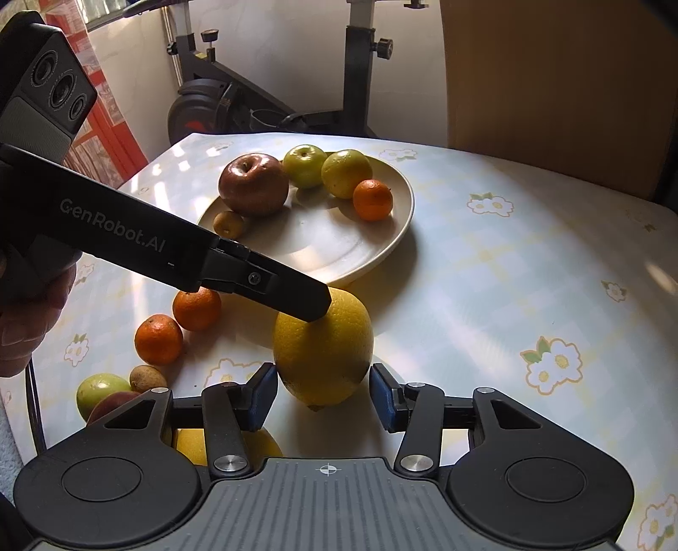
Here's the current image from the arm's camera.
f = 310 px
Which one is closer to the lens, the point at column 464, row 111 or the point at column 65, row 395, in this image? point at column 65, row 395
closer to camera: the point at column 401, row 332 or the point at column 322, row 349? point at column 322, row 349
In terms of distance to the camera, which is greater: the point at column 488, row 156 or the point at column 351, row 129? point at column 351, row 129
